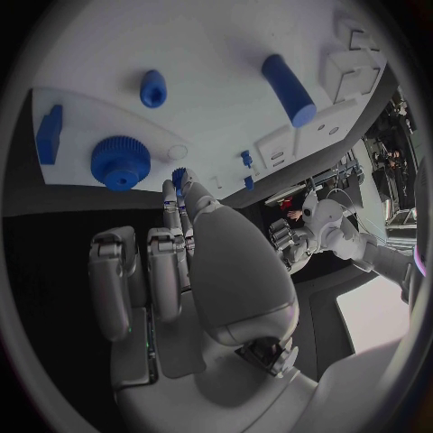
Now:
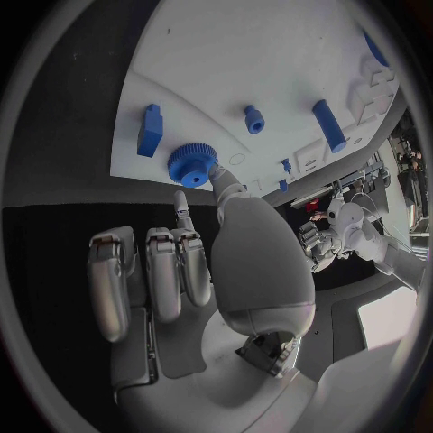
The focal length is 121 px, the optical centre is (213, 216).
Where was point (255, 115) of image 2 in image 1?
[152, 80]
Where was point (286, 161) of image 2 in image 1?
[246, 153]
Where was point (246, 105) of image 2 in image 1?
[145, 71]
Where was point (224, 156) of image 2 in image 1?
[158, 150]
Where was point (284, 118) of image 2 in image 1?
[219, 85]
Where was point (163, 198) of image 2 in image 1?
[109, 203]
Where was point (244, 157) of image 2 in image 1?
[186, 149]
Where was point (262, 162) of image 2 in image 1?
[212, 156]
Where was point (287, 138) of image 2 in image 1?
[234, 118]
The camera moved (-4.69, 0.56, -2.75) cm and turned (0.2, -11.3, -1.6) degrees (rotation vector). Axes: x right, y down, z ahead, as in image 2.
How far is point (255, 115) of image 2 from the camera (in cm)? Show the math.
Same point in image 1: (152, 80)
Lens distortion: too large to triangulate
Depth: about 6.9 cm
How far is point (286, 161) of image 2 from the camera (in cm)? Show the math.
Same point in image 1: (246, 153)
Lens distortion: too large to triangulate
Depth: about 17.9 cm
